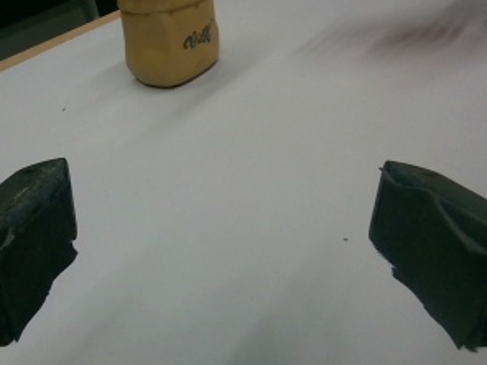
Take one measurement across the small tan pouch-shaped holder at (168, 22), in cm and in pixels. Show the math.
Physical span ~ 7.7 cm
Opposite edges: (125, 41), (217, 41)
Apparent span = 217 - 125 = 92 px
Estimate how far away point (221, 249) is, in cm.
17.4
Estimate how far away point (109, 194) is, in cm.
21.4
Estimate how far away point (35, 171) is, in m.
0.089
